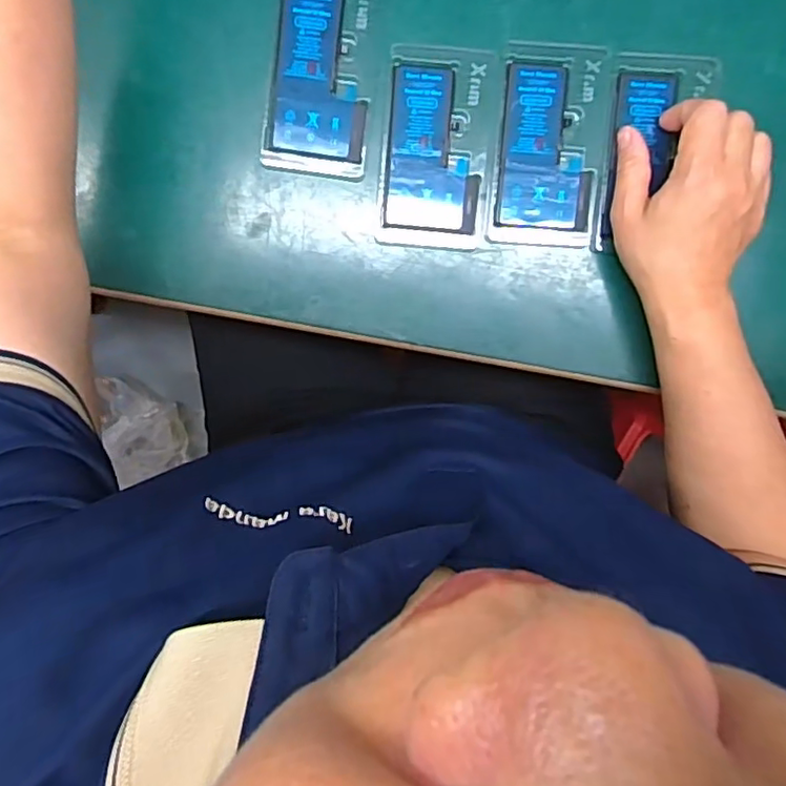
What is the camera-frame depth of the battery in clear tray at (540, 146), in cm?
41.7
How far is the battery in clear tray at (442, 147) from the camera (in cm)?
41.7
